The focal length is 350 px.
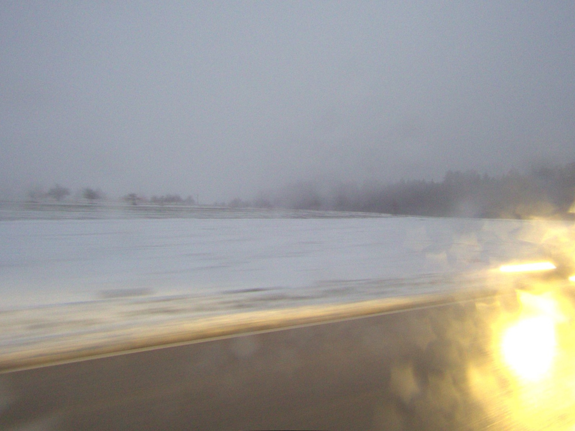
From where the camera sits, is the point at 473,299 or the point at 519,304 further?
the point at 473,299

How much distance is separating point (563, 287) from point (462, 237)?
15.1 m

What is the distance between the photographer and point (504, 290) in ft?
26.0

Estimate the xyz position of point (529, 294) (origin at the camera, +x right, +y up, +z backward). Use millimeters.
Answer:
(5189, -1642, -7567)

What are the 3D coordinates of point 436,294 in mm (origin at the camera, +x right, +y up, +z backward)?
(3079, -1575, -7306)

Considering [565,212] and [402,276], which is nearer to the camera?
[565,212]

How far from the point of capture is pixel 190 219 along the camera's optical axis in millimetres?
28648

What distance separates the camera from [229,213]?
46.5m

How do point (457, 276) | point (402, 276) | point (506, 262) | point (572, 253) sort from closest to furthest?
point (572, 253)
point (402, 276)
point (457, 276)
point (506, 262)

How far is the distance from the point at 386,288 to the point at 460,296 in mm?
2425

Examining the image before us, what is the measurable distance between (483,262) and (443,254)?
1.50m

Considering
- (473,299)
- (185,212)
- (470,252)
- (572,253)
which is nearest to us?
(473,299)

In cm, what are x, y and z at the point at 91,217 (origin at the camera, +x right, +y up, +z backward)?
(-1485, -13, -2686)

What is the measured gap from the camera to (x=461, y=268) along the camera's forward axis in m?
12.7

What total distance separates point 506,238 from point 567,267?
15605mm

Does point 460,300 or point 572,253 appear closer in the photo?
point 460,300

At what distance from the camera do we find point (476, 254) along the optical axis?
1509cm

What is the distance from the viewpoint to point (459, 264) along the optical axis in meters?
13.2

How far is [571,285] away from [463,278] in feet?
12.4

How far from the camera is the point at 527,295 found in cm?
727

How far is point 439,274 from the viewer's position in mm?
11377

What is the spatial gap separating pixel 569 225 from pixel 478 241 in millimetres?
12173

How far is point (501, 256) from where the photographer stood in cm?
1529
